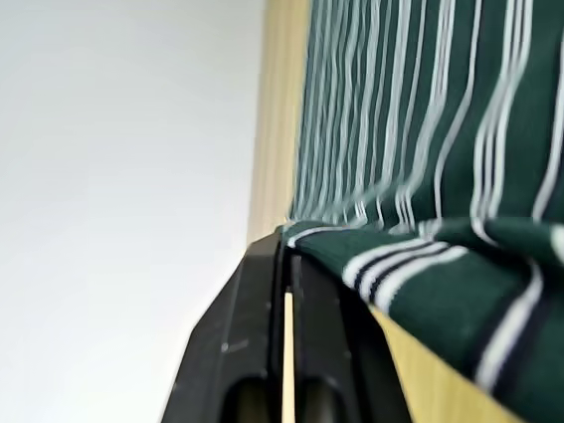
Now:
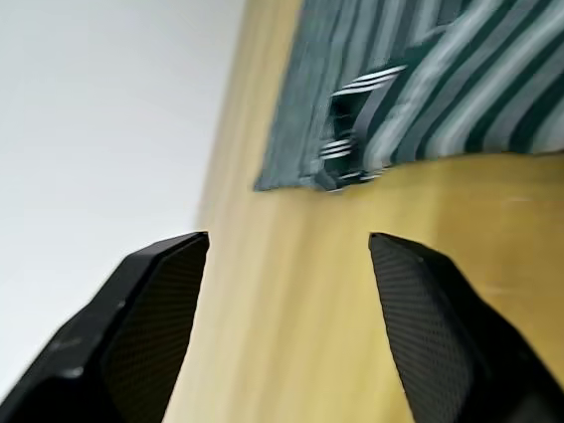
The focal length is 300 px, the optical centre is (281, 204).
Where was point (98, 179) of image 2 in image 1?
[151, 213]
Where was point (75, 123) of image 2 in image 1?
[123, 164]
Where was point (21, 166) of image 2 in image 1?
[82, 211]
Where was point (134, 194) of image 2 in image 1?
[184, 223]
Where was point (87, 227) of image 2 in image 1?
[145, 260]
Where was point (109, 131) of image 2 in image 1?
[155, 166]
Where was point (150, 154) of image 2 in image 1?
[194, 182]
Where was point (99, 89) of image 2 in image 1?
[141, 126]
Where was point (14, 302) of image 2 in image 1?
[91, 335]
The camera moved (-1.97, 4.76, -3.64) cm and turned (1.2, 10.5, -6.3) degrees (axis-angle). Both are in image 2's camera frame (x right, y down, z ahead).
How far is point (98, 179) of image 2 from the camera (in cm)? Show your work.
In image 1: (151, 213)
Lens distortion: small
With the camera's turn undone = (151, 213) rotated by (-1.2, -10.5, 6.3) degrees = (79, 201)
Disparity in y = 201 - 179 = 22 px
Pixels from centre = 201 - 204 = -3 px
Depth = (focal length · move down - pixels from centre · move ahead) / disparity = (300 · 4.76 - (-3) · (-3.64)) / 22 = (1428 - 10.92) / 22 = 1417.08 / 22 = 64.4 cm
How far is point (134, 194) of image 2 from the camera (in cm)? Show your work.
In image 1: (184, 223)
Lens distortion: small
With the camera's turn undone = (184, 223) rotated by (-1.2, -10.5, 6.3) degrees = (117, 216)
Disparity in y = 216 - 194 = 22 px
Pixels from centre = 216 - 204 = 12 px
Depth = (focal length · move down - pixels from centre · move ahead) / disparity = (300 · 4.76 - 12 · (-3.64)) / 22 = (1428 - (-43.68)) / 22 = 1471.68 / 22 = 66.9 cm
